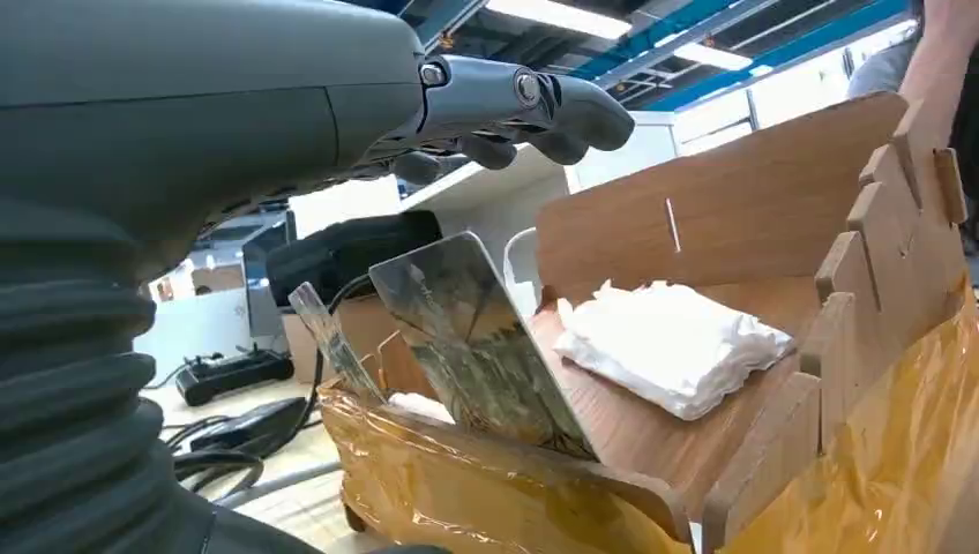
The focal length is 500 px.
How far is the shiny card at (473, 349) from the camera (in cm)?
10.7
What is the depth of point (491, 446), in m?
0.114
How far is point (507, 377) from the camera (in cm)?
10.0
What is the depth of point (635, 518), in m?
0.081
